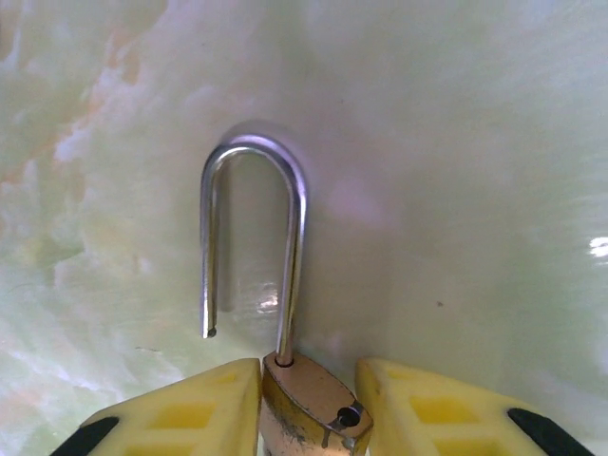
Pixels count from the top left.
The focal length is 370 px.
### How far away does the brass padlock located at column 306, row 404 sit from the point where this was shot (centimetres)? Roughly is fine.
8 centimetres

